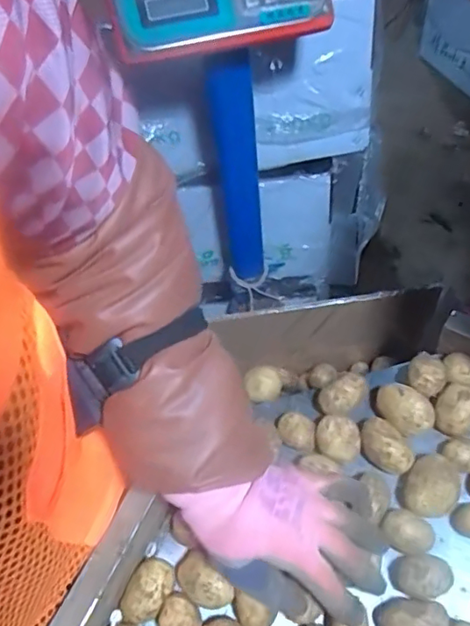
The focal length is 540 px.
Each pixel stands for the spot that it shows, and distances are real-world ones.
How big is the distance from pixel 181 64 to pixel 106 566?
2.060 feet

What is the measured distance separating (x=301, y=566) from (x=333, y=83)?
697 millimetres

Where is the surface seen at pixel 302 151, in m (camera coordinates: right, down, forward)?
(0.117, -0.278, 0.929)

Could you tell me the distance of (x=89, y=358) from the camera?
1.280ft

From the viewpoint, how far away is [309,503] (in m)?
0.42

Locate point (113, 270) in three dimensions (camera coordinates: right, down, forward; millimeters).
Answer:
(-77, -27, 354)

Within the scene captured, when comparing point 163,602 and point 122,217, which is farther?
point 163,602

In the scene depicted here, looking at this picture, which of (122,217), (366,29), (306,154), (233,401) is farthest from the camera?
(306,154)

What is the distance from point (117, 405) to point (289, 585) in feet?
0.64

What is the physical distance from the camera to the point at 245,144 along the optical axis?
2.700 feet

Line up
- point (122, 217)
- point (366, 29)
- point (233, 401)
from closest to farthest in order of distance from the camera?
point (122, 217)
point (233, 401)
point (366, 29)

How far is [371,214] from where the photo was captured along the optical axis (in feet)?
4.18

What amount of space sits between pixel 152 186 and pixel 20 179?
0.12 meters

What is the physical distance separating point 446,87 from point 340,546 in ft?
6.09

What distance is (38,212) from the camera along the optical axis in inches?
10.28

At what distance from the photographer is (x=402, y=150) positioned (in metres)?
1.69

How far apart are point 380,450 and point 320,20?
0.47 m

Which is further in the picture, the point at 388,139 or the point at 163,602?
the point at 388,139

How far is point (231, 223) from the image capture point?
96.6 cm

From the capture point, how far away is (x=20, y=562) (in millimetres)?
305

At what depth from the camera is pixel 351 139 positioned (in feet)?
3.01

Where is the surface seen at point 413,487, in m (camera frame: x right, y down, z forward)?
(0.157, 0.153, 0.469)
